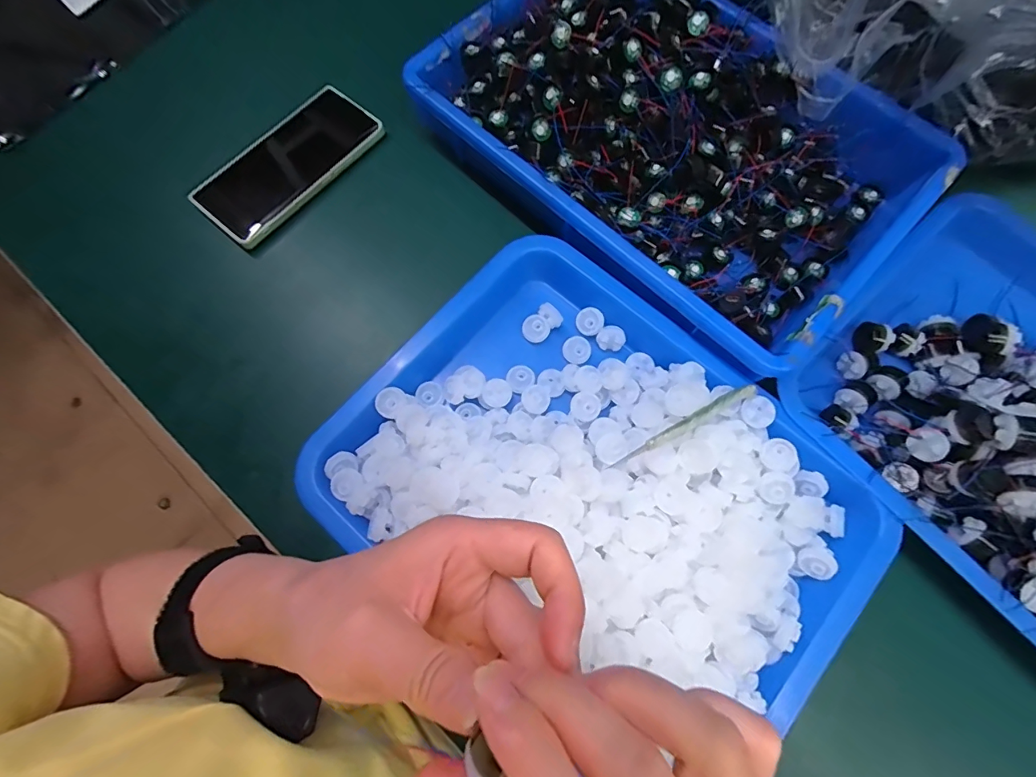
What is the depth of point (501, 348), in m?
0.271
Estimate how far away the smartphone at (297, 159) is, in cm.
38.4
